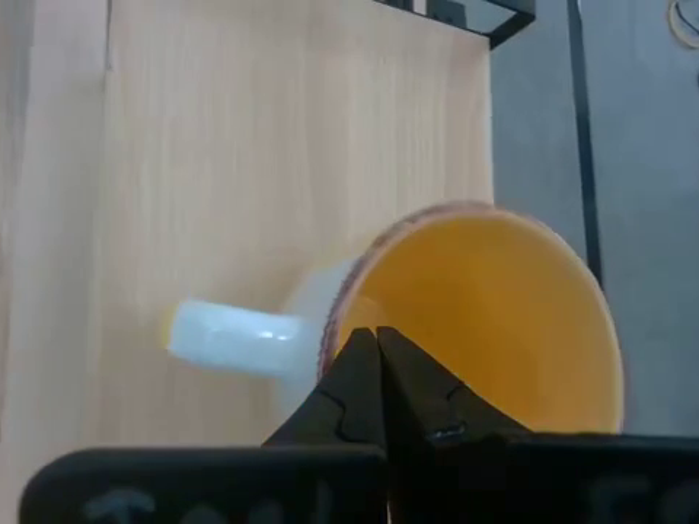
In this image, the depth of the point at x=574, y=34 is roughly 1935 millimeters.
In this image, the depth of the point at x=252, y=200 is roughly 193 millimeters.
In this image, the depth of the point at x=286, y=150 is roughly 202 millimeters.
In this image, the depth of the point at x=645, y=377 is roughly 1871 millimeters.
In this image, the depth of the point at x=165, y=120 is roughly 181 millimeters.
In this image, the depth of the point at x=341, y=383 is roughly 76 millimeters.
